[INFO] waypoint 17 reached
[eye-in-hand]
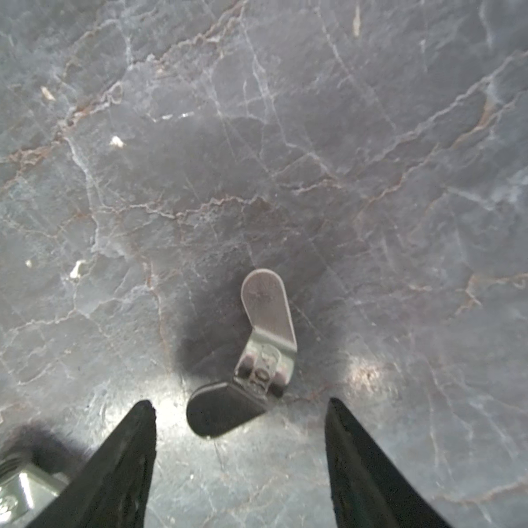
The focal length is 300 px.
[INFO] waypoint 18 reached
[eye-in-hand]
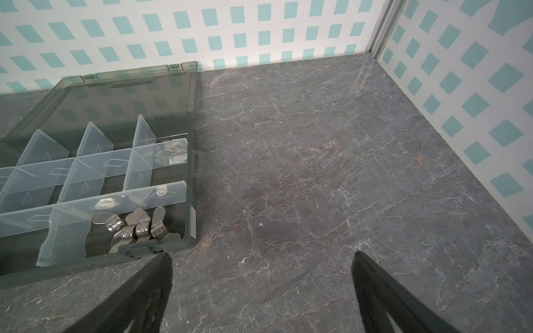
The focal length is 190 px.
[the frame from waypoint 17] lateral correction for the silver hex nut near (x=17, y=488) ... left
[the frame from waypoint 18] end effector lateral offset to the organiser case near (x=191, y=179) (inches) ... left 3.5
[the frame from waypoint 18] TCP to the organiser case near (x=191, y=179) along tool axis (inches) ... 5.7
